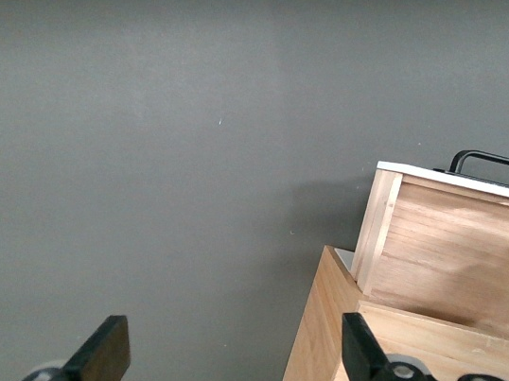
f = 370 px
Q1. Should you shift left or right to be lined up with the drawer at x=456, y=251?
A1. right

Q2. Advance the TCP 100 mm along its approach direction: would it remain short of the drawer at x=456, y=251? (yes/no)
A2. Yes.

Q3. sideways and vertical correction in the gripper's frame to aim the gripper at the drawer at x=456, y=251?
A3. Right 259 mm, down 30 mm.

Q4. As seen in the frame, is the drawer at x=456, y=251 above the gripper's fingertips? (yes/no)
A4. Yes.

